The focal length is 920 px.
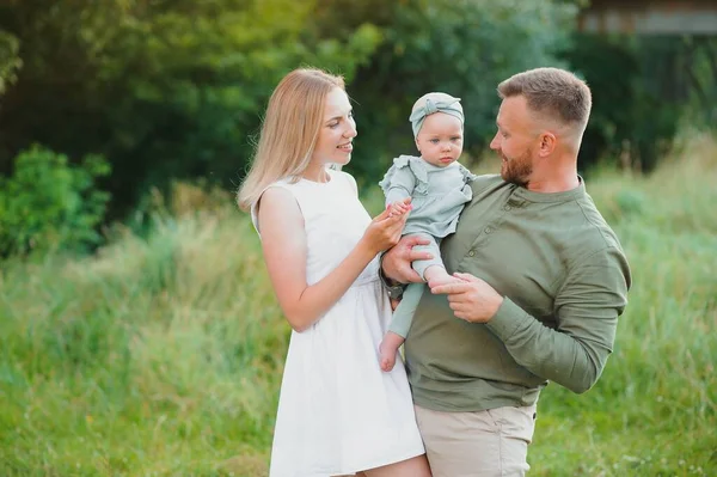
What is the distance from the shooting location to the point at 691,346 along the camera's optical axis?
583 centimetres

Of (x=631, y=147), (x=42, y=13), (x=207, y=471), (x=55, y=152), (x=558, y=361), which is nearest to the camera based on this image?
(x=558, y=361)

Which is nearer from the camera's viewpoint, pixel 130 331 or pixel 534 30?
pixel 130 331

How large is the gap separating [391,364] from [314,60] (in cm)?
842

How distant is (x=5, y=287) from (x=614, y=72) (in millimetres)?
11595

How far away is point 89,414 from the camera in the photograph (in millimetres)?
5680

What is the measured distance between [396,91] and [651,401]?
834cm

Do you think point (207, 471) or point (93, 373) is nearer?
point (207, 471)

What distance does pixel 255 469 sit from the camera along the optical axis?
4988mm

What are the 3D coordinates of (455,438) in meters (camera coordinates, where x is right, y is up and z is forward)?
(0.32, -0.65, 3.01)

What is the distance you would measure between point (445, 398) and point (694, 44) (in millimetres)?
15395

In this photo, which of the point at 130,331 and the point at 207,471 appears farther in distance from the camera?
the point at 130,331

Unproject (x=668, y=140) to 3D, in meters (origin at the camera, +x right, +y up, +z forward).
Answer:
(5.01, 1.58, 14.86)

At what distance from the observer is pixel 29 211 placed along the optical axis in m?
9.18

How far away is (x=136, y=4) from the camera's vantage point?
1010 centimetres

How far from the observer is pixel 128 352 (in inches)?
246

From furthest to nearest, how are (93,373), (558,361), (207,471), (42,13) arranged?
(42,13)
(93,373)
(207,471)
(558,361)

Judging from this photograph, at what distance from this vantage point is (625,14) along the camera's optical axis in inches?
629

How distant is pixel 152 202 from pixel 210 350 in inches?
200

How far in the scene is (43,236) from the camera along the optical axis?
9.23m

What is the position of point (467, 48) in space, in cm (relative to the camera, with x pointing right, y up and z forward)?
(148, 257, 1246)

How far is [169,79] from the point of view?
423 inches

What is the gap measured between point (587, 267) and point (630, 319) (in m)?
3.68
